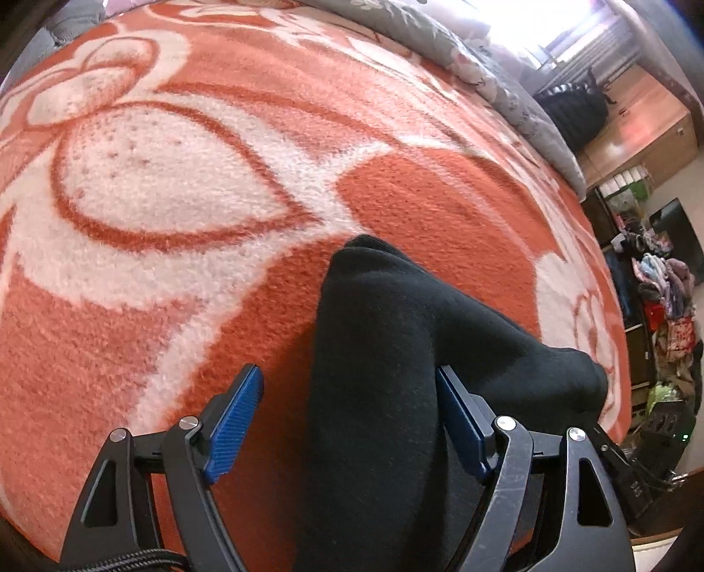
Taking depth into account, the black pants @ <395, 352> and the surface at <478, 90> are 97.7 cm apart.
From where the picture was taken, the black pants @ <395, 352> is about 9.9 cm away.
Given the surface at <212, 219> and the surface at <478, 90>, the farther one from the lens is the surface at <478, 90>.
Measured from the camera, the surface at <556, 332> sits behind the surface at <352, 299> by 17.1 cm.
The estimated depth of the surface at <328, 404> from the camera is 10.1 cm.
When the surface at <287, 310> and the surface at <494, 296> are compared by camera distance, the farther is the surface at <494, 296>.
